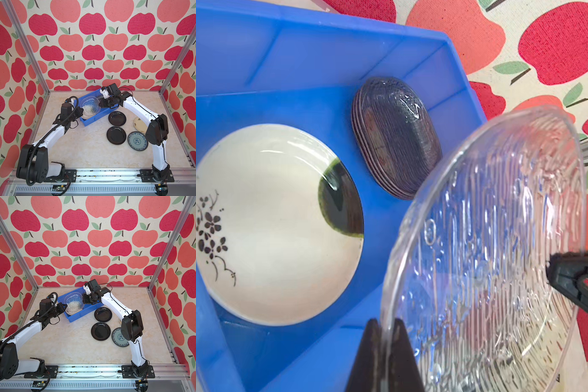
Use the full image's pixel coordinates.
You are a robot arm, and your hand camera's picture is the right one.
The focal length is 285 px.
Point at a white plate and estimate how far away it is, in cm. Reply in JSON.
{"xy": [273, 223], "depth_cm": 23.8}
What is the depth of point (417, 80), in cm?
40.3
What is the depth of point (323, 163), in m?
0.28
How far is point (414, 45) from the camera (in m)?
0.33
